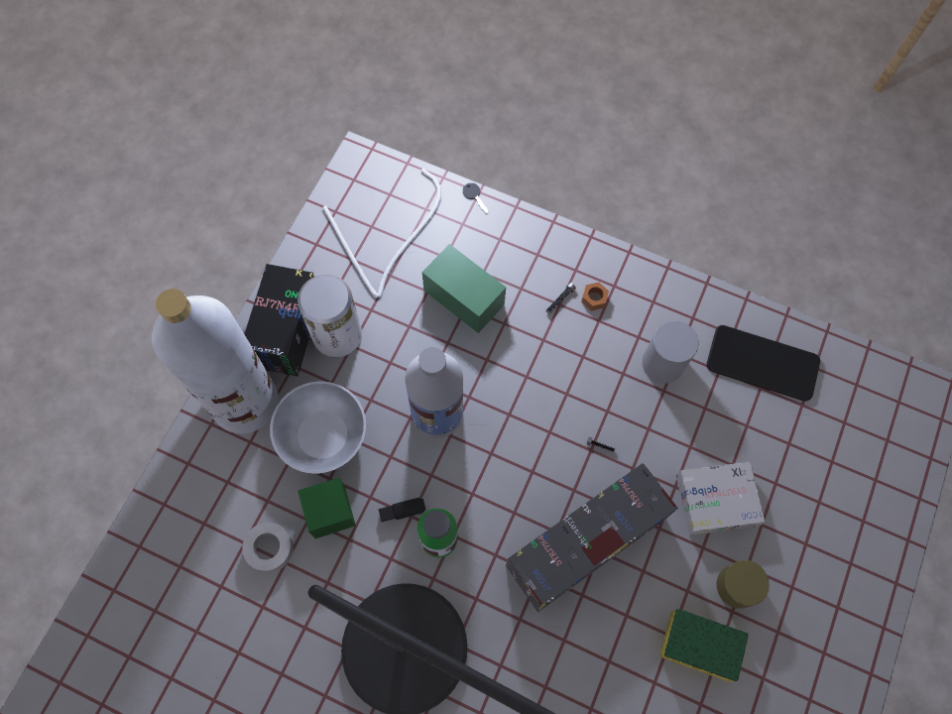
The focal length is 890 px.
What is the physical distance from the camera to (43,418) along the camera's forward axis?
2042 mm

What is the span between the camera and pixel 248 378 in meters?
1.019

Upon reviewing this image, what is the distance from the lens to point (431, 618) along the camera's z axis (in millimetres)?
1050

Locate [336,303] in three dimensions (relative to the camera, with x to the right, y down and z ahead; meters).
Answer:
(-0.168, -0.064, 1.078)

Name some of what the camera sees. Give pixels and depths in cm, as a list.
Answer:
- bottle (435, 393): 100.5 cm
- key (473, 194): 127.1 cm

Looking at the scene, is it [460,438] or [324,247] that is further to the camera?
[324,247]

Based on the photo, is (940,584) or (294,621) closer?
(294,621)

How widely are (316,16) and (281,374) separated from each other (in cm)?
161.8

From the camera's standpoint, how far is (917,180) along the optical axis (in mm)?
2297

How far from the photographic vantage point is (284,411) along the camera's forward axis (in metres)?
1.128

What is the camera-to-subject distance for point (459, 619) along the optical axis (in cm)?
105.3

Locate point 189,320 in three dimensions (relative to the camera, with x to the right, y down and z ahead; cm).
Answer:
(-28.5, -3.6, 88.8)

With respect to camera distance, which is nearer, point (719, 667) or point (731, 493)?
point (719, 667)

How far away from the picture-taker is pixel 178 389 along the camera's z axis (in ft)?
6.797

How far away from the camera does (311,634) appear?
1059 millimetres

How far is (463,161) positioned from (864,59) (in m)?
1.142

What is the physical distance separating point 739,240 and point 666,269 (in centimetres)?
108.1

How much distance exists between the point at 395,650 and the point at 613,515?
11.76 inches
